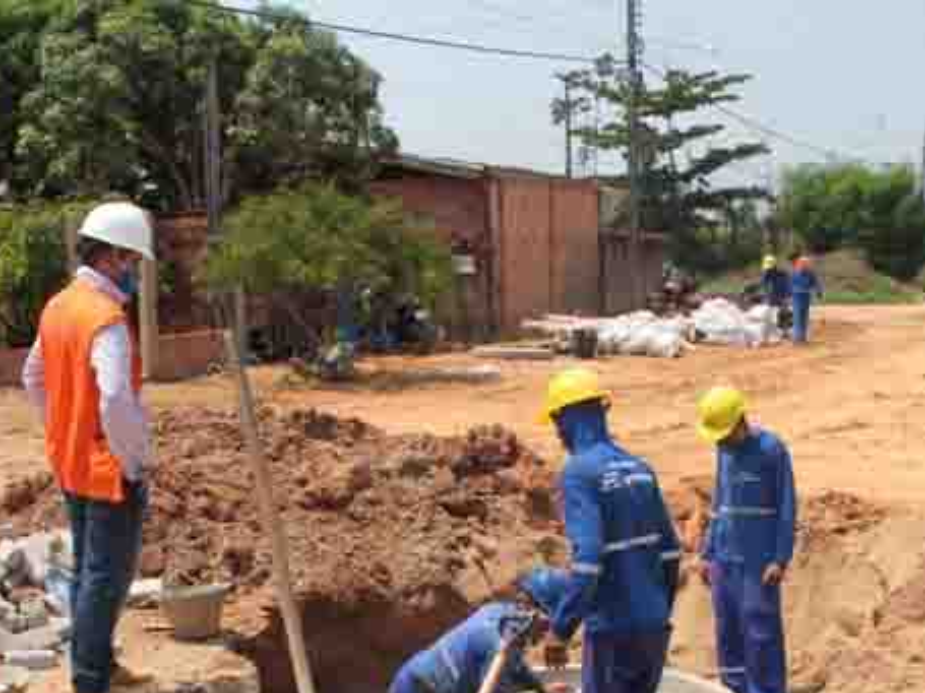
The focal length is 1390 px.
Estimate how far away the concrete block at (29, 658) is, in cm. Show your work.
Edges: (2, 659), (63, 657)
True size ≈ 24.9 cm
Size in pixels = √((63 - 2)² + (659 - 657)²) = 61 px
Depth = focal length · true size / size in pixels = 1390 · 24.9 / 61 = 567.4 cm
